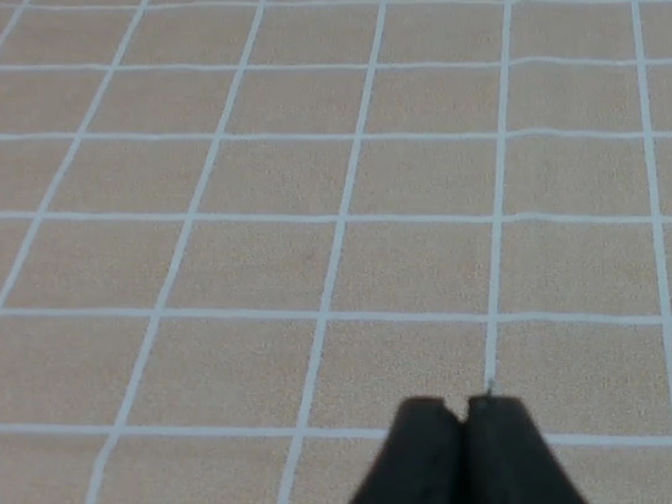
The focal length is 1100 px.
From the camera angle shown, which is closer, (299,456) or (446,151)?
(299,456)

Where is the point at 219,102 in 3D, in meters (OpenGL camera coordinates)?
(-0.044, 0.058, -0.428)

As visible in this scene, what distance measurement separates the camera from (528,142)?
390mm

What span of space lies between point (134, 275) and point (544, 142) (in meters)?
0.149

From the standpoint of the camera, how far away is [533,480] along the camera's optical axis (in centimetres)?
9.5

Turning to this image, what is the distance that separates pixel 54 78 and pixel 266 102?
89mm

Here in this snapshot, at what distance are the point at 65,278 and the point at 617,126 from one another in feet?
0.648

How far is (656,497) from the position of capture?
289 millimetres

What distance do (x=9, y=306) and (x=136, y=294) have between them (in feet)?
0.132

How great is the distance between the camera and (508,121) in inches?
15.75

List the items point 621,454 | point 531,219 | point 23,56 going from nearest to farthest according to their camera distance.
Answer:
point 621,454 < point 531,219 < point 23,56

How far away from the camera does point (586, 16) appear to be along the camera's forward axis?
0.438 meters

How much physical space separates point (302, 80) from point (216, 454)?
6.64 inches

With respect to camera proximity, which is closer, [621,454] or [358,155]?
[621,454]

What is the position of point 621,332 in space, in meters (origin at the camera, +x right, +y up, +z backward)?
(0.085, -0.024, -0.327)

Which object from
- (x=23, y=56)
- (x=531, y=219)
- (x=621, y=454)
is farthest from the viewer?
(x=23, y=56)

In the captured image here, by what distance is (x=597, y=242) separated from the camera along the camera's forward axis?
1.158 feet

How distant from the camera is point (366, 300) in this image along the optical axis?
0.350 meters

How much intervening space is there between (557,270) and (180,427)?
4.90 inches

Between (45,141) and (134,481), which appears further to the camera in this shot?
(45,141)

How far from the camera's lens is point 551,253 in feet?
1.156

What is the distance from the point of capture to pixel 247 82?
0.434 metres

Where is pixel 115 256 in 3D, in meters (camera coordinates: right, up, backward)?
(-0.073, -0.001, -0.377)
